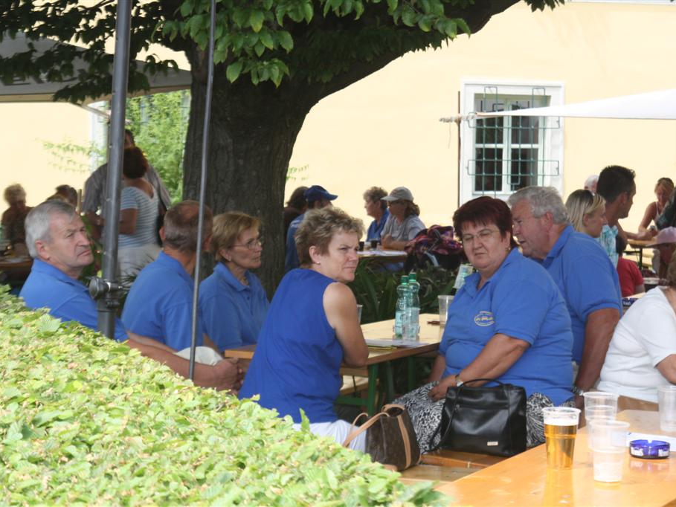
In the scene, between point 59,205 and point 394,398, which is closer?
point 59,205

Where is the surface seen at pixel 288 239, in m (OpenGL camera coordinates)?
(-0.46, 0.13, -17.50)

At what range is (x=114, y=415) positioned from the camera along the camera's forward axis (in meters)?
3.74

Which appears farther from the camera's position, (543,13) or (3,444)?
(543,13)

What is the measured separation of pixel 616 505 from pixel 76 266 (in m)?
3.55

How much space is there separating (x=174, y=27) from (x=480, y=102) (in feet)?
64.6

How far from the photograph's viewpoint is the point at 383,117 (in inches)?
1120

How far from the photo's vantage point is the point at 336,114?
28.1 m

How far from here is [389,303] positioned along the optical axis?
14.6 m

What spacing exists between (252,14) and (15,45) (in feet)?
18.3

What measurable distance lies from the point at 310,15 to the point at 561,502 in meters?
5.18

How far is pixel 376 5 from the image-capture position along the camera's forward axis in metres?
12.9

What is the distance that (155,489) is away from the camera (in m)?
3.08

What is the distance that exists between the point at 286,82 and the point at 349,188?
15481 mm

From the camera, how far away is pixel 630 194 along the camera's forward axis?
12.3 metres

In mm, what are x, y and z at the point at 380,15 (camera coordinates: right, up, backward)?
(290, 1625, -12910)

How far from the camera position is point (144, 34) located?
1343 cm

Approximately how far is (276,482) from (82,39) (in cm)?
1106

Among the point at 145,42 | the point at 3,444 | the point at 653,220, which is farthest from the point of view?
the point at 653,220

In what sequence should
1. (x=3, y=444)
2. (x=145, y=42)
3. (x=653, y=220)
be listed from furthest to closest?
(x=653, y=220) > (x=145, y=42) > (x=3, y=444)

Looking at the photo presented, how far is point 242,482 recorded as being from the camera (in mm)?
3110

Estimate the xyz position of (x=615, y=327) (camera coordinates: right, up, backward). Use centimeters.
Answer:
(130, -35, -883)

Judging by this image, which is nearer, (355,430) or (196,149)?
(355,430)
